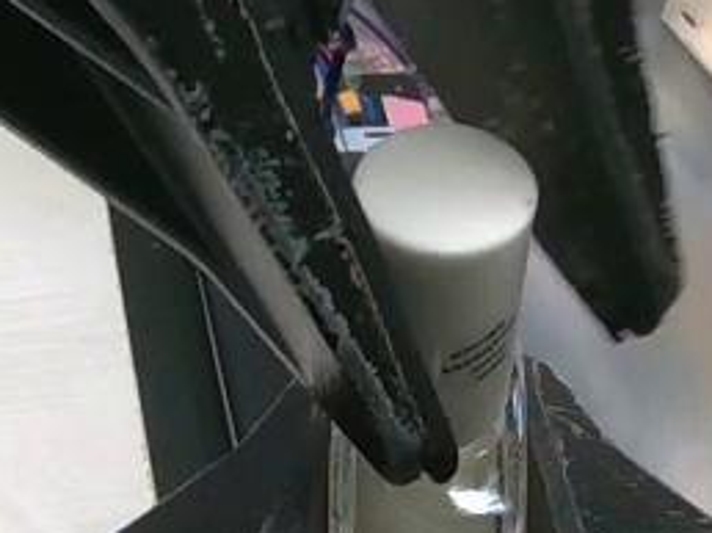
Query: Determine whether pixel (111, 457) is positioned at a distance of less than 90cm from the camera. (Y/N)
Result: Y
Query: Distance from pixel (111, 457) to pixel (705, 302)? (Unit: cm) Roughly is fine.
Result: 31cm
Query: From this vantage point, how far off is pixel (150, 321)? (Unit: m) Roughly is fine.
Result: 0.50m
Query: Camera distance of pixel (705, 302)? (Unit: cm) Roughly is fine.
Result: 56cm
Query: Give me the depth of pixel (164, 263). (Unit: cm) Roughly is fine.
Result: 52cm
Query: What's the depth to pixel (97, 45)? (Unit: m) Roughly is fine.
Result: 0.09m
